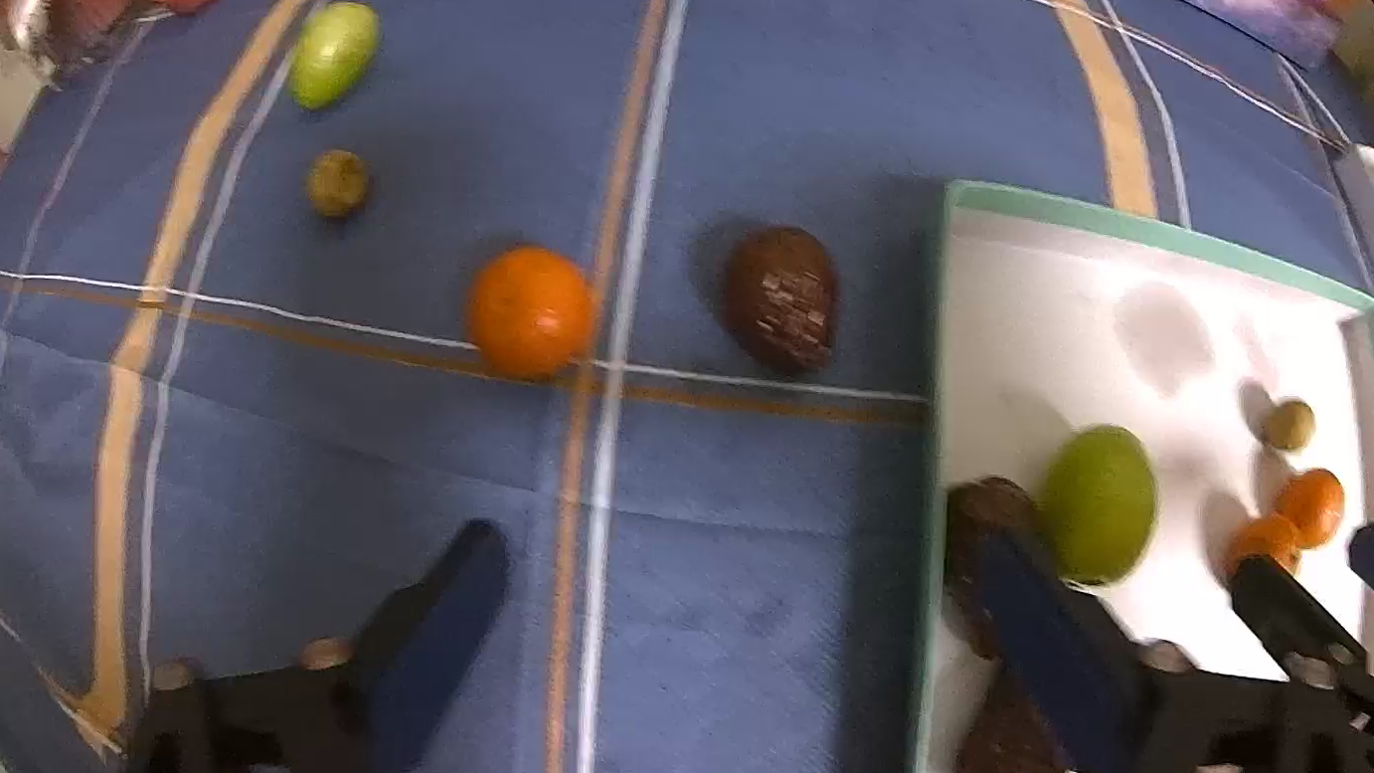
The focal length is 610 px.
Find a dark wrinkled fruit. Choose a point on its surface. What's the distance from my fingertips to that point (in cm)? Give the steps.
Where the fingertips would meet: at (736, 507), depth ≈ 13.1 cm
Dark wrinkled fruit: at (780, 282), depth ≈ 17.0 cm
Ahead = object depth - fingertip depth = 17.0 - 13.1 = 3.9 cm
Right of the fingertips ≈ 1.2 cm
Down from the fingertips ≈ -5.4 cm
Distance = √(ahead² + right² + down²) = √(3.9² + 1.2² + (-5.4)²) = 6.8 cm
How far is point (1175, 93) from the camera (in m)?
0.242
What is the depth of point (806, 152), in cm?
21.1
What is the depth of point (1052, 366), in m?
0.191
